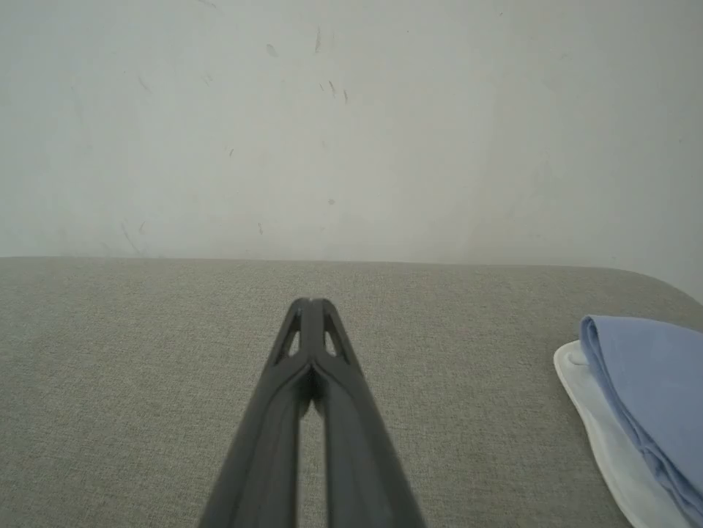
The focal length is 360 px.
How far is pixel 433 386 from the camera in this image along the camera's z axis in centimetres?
27.9

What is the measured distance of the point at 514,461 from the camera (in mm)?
229

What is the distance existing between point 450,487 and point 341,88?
462mm

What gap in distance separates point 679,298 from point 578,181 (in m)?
0.196

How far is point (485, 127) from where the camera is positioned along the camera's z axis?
50.2 cm

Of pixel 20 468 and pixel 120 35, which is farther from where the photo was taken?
pixel 120 35

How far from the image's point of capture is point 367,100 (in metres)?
0.493

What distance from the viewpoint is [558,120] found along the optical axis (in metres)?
0.492

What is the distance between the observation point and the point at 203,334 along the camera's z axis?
0.327m

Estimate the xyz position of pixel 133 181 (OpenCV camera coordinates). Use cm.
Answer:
(-37.0, -14.1, 57.8)

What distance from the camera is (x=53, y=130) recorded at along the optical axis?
0.540 meters

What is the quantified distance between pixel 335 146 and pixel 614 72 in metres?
0.357

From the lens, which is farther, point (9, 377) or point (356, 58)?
point (356, 58)

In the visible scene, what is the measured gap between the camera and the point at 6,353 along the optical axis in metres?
0.296

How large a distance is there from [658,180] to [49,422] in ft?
2.405

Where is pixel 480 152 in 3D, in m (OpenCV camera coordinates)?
(0.177, -0.154, 0.519)

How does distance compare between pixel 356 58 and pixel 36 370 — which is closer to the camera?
pixel 36 370
